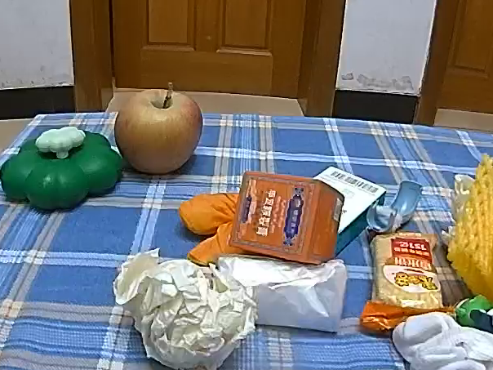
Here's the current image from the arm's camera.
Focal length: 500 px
Looking at this photo, is the white tissue at <193, 316> or the orange box farther from where the picture was taken?
Answer:
I think the orange box.
is the orange box over 0.1 meters wide
Answer:
No.
How wide should I open the fingers to get around the white tissue at <193, 316>? Roughly is fine.
Answer:
0.07 meters
